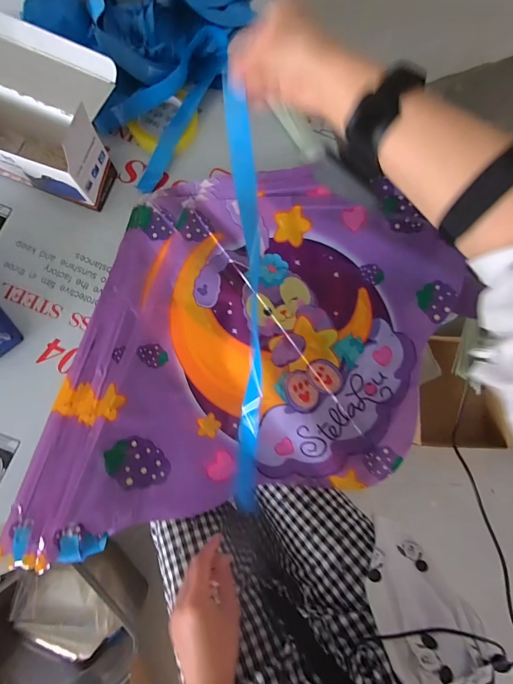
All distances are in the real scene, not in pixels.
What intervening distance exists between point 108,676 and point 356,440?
2.914 feet

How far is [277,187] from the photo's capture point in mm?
504

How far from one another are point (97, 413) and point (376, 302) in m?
0.472

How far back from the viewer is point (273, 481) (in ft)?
1.632

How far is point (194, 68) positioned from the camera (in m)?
0.531

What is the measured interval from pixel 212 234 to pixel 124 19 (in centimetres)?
37.7

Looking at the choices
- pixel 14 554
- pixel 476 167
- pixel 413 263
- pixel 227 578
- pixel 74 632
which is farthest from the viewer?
pixel 74 632

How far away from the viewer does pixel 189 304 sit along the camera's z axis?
1.639 ft

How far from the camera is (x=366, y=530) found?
0.465m

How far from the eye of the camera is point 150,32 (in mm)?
521

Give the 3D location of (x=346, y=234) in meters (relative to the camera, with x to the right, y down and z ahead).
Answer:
(0.149, -0.176, 0.530)

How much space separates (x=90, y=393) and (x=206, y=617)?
31.7 centimetres

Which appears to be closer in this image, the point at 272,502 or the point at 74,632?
the point at 272,502

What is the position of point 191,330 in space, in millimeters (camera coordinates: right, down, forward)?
(-101, -18, 499)

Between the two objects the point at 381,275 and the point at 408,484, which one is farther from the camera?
the point at 408,484

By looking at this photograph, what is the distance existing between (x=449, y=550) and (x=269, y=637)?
66.6 centimetres

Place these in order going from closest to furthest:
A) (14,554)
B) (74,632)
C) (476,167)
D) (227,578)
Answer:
(476,167), (227,578), (14,554), (74,632)

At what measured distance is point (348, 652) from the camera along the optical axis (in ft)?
1.254

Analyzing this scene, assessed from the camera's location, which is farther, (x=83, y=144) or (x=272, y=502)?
(x=272, y=502)

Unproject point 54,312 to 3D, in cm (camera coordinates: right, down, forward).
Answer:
(-31.0, -4.5, 49.3)

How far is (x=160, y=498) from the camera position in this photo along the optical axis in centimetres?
48.4

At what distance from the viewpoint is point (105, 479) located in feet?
1.515

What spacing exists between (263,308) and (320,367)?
13.0cm
